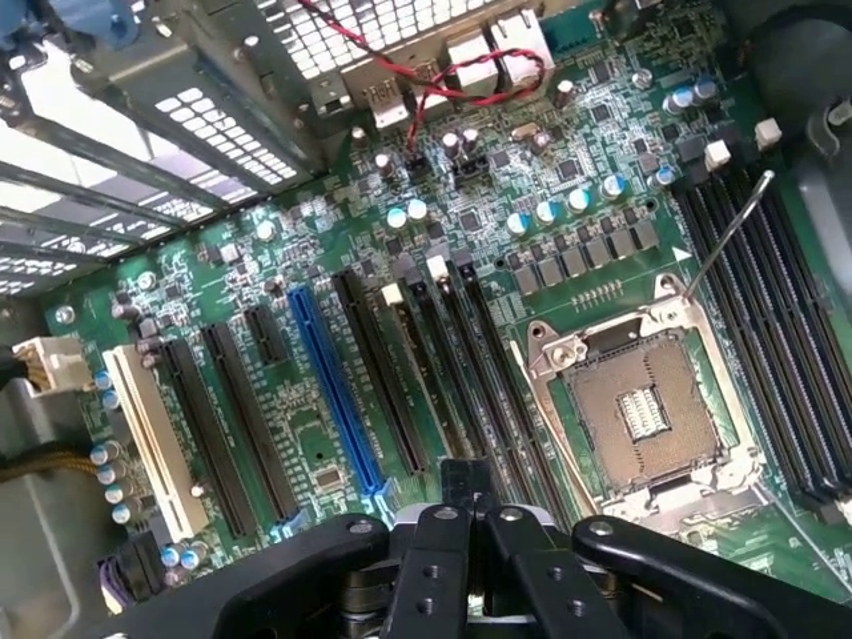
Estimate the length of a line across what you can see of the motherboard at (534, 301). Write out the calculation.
Real size ≈ 34.3 cm
Edge pixels: (43, 301), (840, 301)
Apparent size = 840 − 43 = 797 px
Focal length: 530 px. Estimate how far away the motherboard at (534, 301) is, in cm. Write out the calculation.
Distance = focal length × real size / apparent size = 530 × 34.3 / 797 = 22.8 cm
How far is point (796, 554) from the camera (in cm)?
21.4
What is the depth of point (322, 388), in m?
0.22
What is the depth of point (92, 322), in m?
0.23
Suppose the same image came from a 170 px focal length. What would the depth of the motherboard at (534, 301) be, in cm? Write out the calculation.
Distance = focal length × real size / apparent size = 170 × 34.3 / 797 = 7.3 cm
